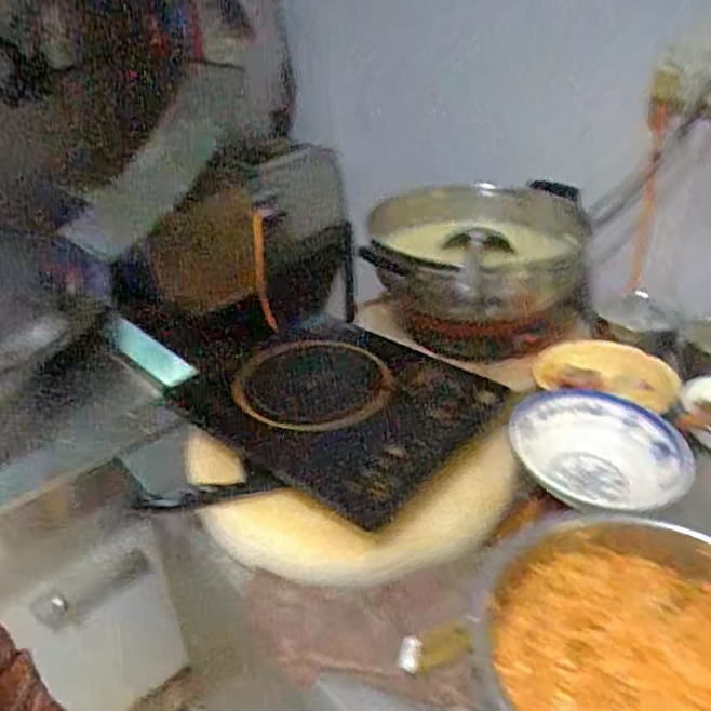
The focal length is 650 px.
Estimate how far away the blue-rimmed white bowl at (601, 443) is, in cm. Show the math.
Edge pixels: (510, 443), (695, 458)
Real size ≈ 23.3 cm
Size in pixels = √((695 − 510)² + (458 − 443)²) = 186 px
Depth = focal length × real size / size in pixels = 650 × 23.3 / 186 = 81.4 cm
